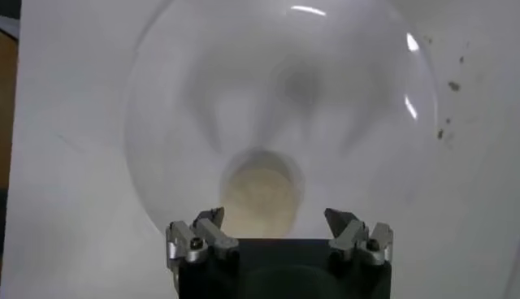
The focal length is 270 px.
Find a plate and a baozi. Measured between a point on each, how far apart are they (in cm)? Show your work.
Plate: pixel (187, 106), depth ≈ 27.6 cm
Baozi: pixel (258, 195), depth ≈ 29.5 cm
Difference across the image ≈ 12.0 cm
Depth difference = 29.5 - 27.6 = 1.9 cm
Total distance = √(difference across the image² + depth difference²) = √(12.0² + 1.9²) = 12.1 cm
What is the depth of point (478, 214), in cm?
34.2
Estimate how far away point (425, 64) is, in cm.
30.1
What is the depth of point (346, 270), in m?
0.141
